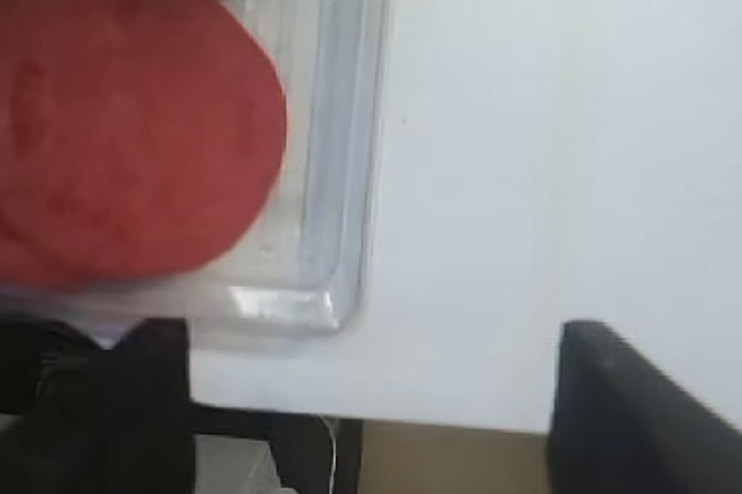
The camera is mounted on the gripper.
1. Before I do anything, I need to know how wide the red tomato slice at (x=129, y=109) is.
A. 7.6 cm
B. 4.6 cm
A. 7.6 cm
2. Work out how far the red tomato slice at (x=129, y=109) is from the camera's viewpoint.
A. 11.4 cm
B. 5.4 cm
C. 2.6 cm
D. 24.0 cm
D. 24.0 cm
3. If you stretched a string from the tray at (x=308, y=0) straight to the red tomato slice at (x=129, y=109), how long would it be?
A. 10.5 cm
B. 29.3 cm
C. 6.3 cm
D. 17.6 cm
C. 6.3 cm
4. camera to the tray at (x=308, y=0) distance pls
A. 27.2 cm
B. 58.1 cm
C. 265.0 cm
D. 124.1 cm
A. 27.2 cm
